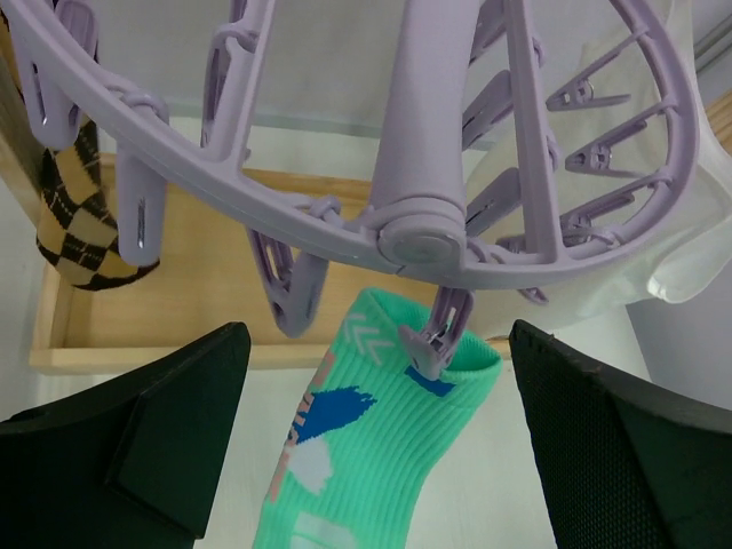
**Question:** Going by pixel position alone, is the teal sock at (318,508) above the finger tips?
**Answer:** no

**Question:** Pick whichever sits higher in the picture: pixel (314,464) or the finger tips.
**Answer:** the finger tips

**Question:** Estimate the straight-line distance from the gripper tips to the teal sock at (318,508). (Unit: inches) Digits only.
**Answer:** 6.2

